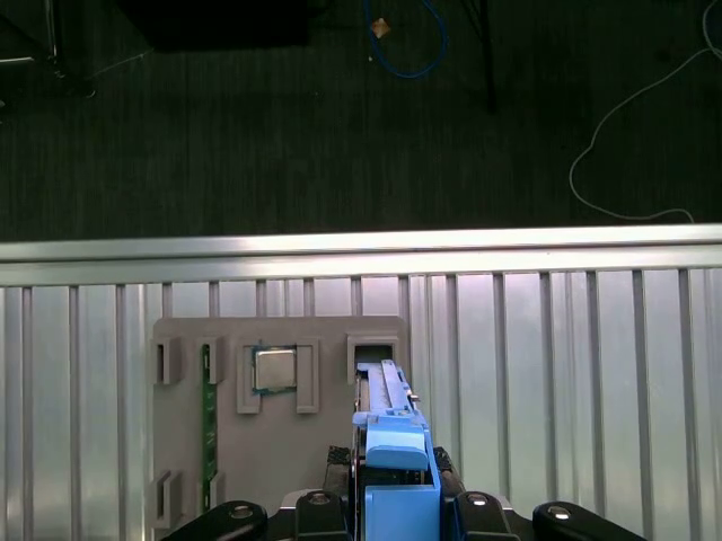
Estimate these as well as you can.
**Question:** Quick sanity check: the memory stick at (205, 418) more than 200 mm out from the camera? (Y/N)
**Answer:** Y

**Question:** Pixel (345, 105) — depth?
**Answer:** Looks like 120.1 cm.

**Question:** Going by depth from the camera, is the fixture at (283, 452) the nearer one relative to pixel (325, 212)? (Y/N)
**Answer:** Y

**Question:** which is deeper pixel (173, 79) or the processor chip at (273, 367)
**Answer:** Pixel (173, 79), by depth.

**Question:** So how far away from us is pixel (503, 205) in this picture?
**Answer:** Approximately 119.8 cm.

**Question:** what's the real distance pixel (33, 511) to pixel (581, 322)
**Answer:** Estimated: 48.0 cm.

